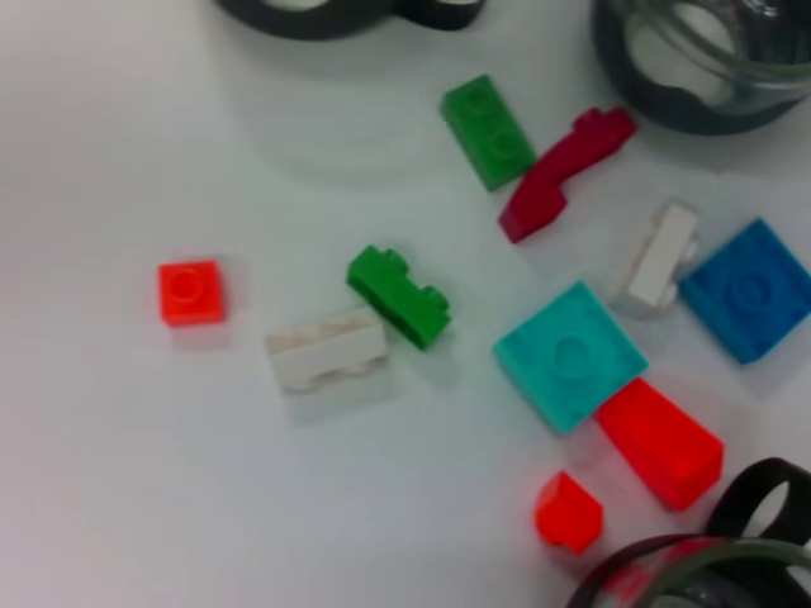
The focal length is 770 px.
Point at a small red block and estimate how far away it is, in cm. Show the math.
Pixel: (567, 512)
Edge pixels: (541, 493), (593, 540)
Apparent size = √((593 - 541)² + (540 - 493)²) = 70 px
Actual size ≈ 1.9 cm
Distance = focal length × actual size / apparent size = 770 × 1.9 / 70 = 20.9 cm
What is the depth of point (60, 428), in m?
0.21
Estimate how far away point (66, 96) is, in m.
0.23
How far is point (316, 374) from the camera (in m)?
0.21
